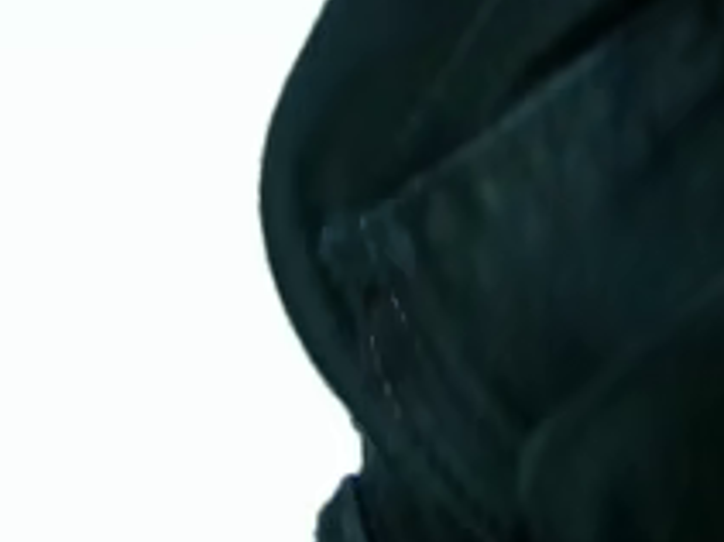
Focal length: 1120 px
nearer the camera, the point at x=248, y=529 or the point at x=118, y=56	The point at x=118, y=56.
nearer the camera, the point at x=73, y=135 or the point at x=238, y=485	The point at x=73, y=135.
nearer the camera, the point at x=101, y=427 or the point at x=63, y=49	The point at x=63, y=49.
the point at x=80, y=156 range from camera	533 mm.
